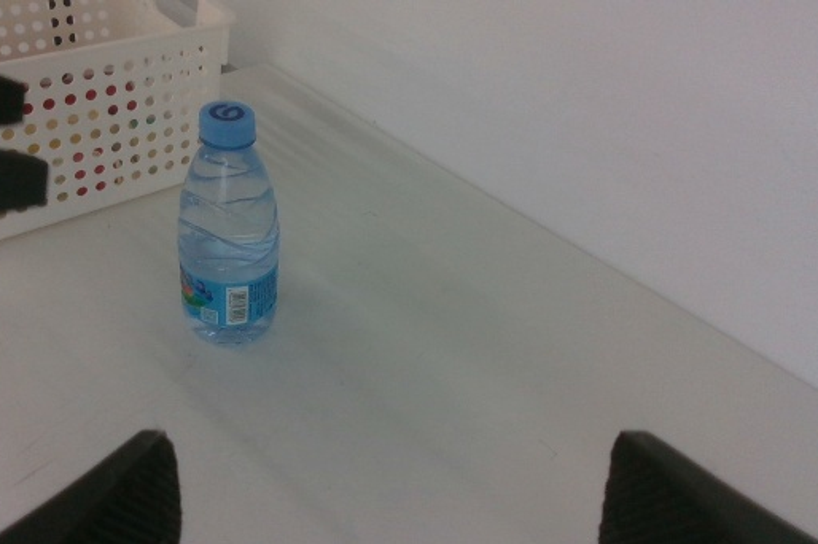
Do you know how wide the bottle is? In millimeters, please. No need to be exact. Spell it out.
sixty millimetres
How far do you reckon the bottle seen at x=231, y=223 is from the dustbin seen at x=58, y=96? In millimeters, please. No need to be exact. Spell it out.
one hundred eighty millimetres
What distance separates the dustbin from the camera? In millimeters, please. No need to be exact. Spell it out.
five hundred four millimetres
